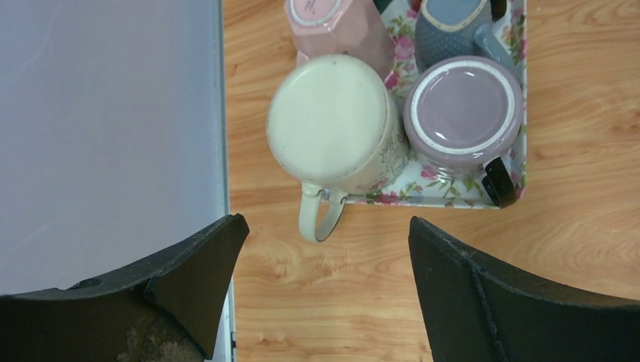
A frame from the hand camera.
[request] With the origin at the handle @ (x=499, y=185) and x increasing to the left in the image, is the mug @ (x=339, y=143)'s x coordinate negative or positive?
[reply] positive
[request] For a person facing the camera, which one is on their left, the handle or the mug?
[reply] the handle
